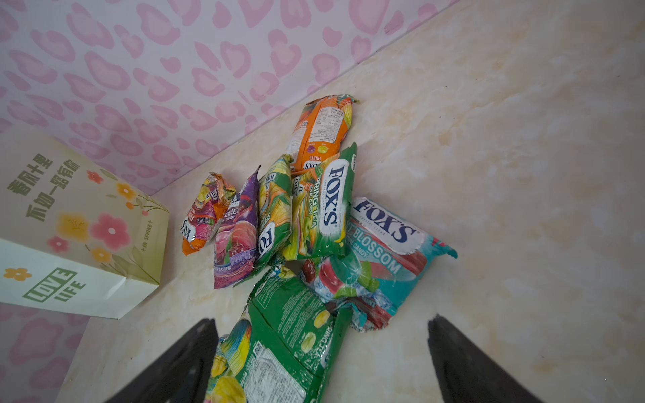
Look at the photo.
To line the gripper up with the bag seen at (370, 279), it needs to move five centimetres to the right.
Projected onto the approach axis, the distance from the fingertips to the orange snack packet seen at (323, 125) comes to thirty-one centimetres.
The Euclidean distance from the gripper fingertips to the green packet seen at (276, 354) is seventeen centimetres.
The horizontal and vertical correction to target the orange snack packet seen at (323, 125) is zero centimetres to the right and three centimetres up.
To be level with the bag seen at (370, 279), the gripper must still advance ten centimetres.
